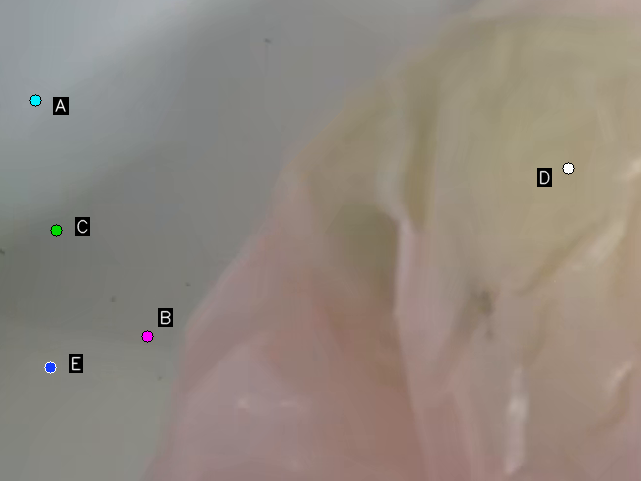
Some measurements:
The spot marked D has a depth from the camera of 0.072 metres.
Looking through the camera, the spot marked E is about 0.227 metres away.
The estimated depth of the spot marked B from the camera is 0.223 metres.
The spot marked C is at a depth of 0.228 metres.
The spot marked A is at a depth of 0.230 metres.
